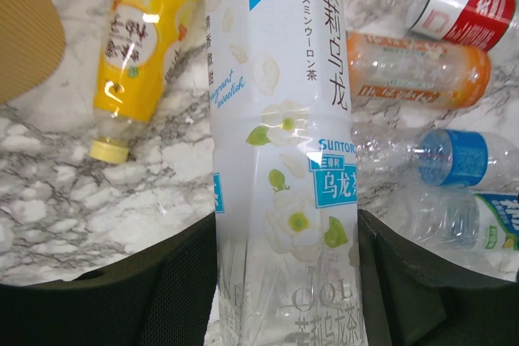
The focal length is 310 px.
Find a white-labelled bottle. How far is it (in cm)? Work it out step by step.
Pixel: (450, 219)
Edge pixels: (478, 251), (480, 192)
Apparent span = √((480 − 478)² + (251 − 192)²) = 59 px
True span ≈ 5.7 cm
Depth = focal length × true span / apparent span = 310 × 5.7 / 59 = 29.9 cm
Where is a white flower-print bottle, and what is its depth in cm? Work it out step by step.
Pixel: (281, 122)
Edge pixels: (214, 176), (355, 169)
Apparent span = √((355 − 214)² + (176 − 169)²) = 141 px
True span ≈ 5.5 cm
Depth = focal length × true span / apparent span = 310 × 5.5 / 141 = 12.1 cm
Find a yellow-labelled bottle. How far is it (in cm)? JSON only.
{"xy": [149, 23], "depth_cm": 27.1}
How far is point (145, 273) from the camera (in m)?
0.075
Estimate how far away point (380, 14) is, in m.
0.367
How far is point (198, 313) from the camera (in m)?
0.107
